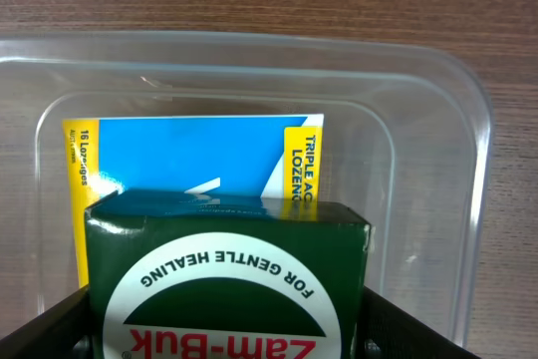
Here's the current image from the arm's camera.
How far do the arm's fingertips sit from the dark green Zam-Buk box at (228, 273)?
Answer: Roughly 2.4 cm
